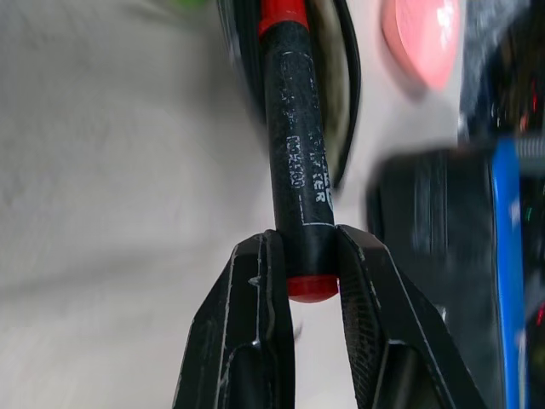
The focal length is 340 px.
Question: What distance is the surface at (x=422, y=203) from the camera at? (in millimeters) Number only.
Answer: 301

Question: How far away from the viewer does the surface at (x=284, y=95) sit? (in millimeters) Number only.
Answer: 110

Question: Which of these is closer to the viewer: the surface at (x=409, y=65) or the surface at (x=247, y=33)?
Answer: surface at (x=247, y=33)

Question: closer to camera: the surface at (x=80, y=136) or the surface at (x=305, y=125)?
Answer: surface at (x=305, y=125)

Question: Work out how far the surface at (x=409, y=65) is from the surface at (x=247, y=33). (in millimeters) Number only.
Answer: 310

Question: How far from the camera would you say the surface at (x=14, y=208) is? (in millimeters) Number only.
Answer: 152

